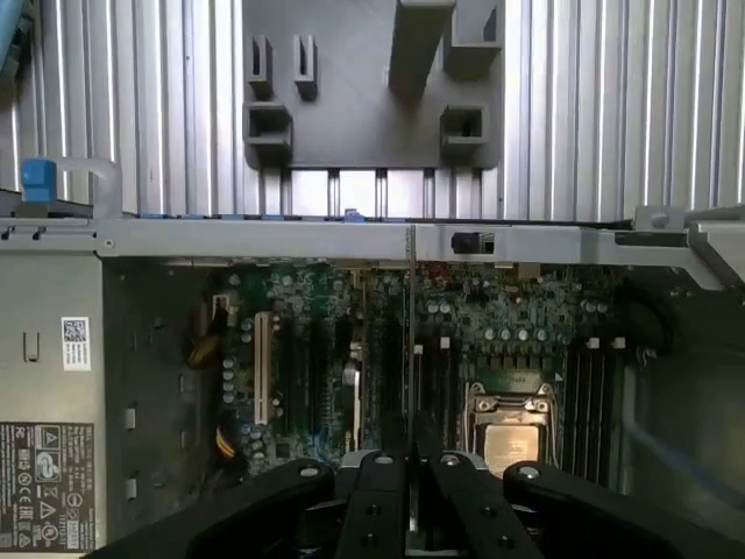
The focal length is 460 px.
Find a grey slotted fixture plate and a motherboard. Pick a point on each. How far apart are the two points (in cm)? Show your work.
Grey slotted fixture plate: at (355, 125), depth ~ 37.0 cm
Motherboard: at (324, 369), depth ~ 36.4 cm
Offset in the image plane ~ 19.8 cm
Depth offset = 37.0 - 36.4 = 0.6 cm
Distance = sqrt(offset in the image plane**2 + depth offset**2) = sqrt(19.8**2 + 0.6**2) = 19.8 cm
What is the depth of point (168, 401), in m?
0.288
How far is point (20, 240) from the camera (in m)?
0.208
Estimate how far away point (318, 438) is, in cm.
36.6
